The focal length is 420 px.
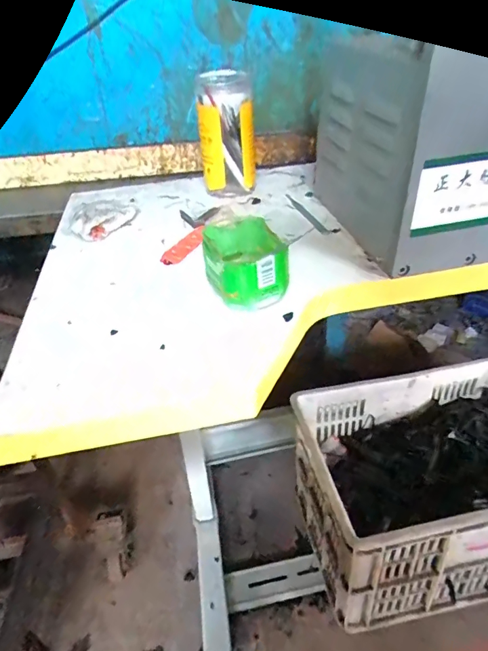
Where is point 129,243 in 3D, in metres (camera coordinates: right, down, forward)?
(-0.162, -0.115, 0.592)

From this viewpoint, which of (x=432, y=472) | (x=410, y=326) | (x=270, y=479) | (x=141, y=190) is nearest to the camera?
(x=141, y=190)

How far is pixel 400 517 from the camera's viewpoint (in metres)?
0.810

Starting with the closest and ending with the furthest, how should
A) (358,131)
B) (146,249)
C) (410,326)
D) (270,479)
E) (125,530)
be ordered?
(358,131)
(146,249)
(125,530)
(270,479)
(410,326)

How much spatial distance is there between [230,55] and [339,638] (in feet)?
3.974

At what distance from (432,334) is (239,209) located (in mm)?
1161

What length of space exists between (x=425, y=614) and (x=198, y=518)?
0.503m

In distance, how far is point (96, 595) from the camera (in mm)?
888

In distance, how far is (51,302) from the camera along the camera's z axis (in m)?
0.477

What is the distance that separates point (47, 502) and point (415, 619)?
0.795m

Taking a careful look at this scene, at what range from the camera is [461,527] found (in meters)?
0.659

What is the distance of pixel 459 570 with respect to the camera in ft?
2.484

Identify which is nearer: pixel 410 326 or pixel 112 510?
pixel 112 510

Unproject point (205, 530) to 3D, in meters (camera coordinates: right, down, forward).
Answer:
(-0.088, 0.473, 0.968)

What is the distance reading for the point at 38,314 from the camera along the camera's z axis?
17.97 inches

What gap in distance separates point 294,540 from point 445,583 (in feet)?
1.092

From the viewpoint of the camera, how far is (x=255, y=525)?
1021 millimetres

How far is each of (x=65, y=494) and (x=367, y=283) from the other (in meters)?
0.819

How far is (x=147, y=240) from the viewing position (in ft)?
1.952

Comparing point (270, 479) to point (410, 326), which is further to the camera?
point (410, 326)

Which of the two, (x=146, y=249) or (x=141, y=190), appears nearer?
(x=146, y=249)

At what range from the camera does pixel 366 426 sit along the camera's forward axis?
99.1 cm

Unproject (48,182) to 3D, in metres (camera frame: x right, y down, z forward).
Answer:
(-0.431, -0.316, 0.925)
